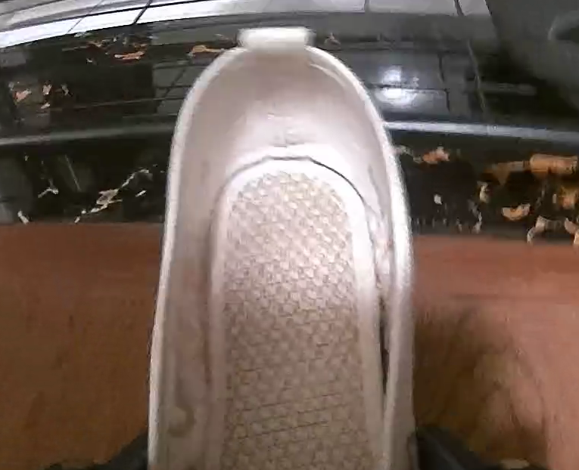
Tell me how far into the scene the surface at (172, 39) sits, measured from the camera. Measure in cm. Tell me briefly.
About 45.9 centimeters.
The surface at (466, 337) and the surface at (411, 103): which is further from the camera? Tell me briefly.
That would be the surface at (411, 103).
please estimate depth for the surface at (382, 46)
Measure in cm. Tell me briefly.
That's 41.5 centimeters.
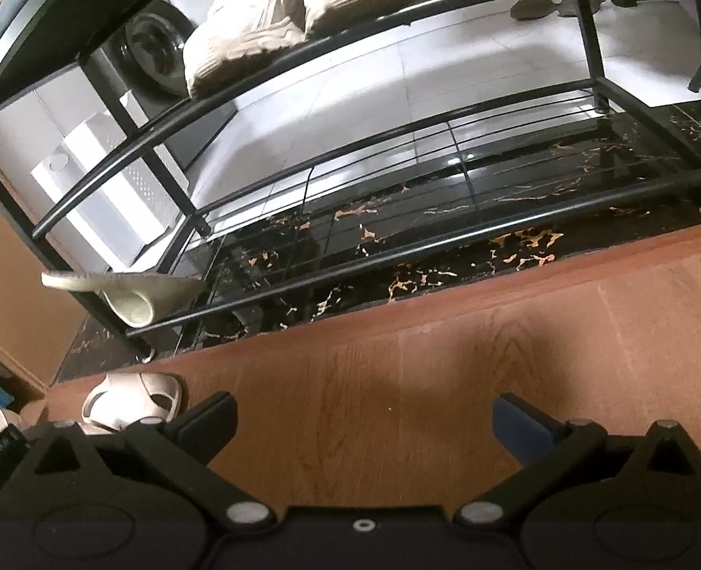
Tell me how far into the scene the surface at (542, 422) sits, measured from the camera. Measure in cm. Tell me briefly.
About 9.3 centimeters.
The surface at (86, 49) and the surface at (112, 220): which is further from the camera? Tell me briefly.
That would be the surface at (112, 220).
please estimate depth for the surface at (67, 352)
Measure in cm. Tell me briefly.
That's 72.1 centimeters.
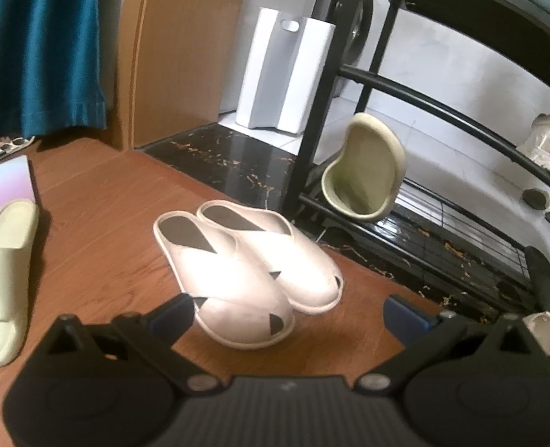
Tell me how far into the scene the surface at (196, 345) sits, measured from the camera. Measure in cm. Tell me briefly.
About 27.4 centimeters.
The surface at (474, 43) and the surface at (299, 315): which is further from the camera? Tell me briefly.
That would be the surface at (474, 43).
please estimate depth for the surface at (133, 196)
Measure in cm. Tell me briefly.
That's 44.5 centimeters.
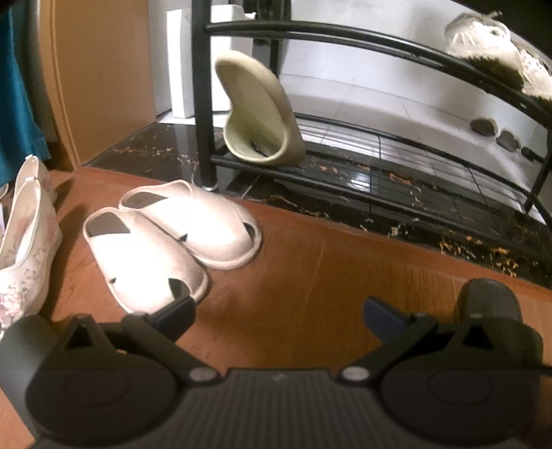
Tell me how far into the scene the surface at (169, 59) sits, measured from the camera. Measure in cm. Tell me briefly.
About 58.8 centimeters.
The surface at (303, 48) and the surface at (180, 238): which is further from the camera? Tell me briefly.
That would be the surface at (303, 48).
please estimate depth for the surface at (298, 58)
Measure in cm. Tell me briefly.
That's 143.9 centimeters.
